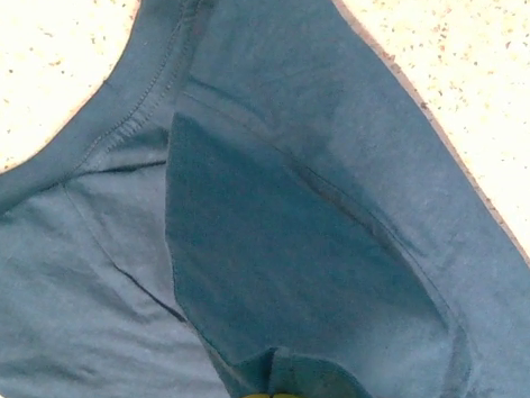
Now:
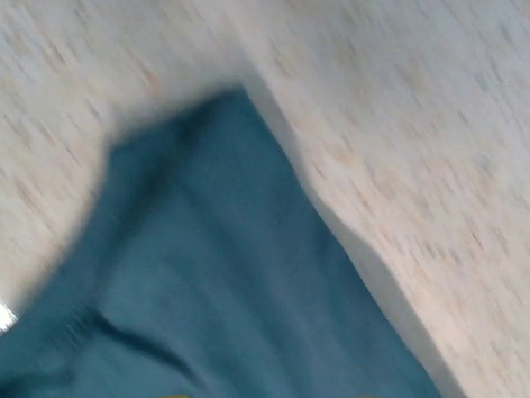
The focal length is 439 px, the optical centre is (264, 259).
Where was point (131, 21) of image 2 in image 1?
out of view
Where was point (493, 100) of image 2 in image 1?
out of view
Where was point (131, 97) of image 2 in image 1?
out of view
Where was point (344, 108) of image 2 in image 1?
out of view
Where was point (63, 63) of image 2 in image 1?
out of view
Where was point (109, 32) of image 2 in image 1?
out of view
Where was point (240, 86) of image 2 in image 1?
out of view
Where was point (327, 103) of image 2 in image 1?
out of view
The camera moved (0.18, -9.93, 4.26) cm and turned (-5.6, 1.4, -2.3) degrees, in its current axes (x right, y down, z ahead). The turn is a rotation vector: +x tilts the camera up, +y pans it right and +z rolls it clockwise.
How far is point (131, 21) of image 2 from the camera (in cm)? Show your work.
In image 1: out of view, so can't triangulate
Depth by eye ≈ 13.9 cm
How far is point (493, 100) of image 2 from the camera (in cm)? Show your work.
In image 1: out of view, so can't triangulate
Depth by eye ≈ 16.8 cm
